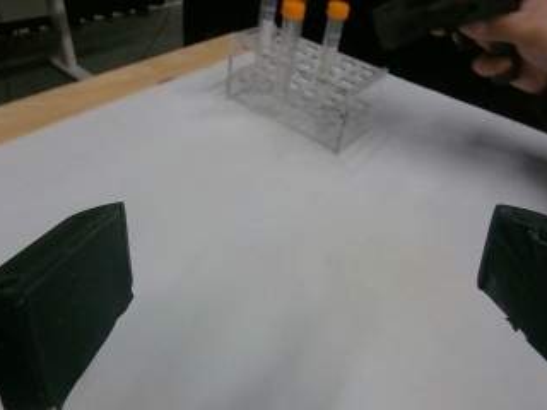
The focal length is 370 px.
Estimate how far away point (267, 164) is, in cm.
36.1
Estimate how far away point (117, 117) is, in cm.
38.4
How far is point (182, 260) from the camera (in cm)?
26.4
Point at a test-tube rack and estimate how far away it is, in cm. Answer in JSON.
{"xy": [318, 105], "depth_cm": 38.4}
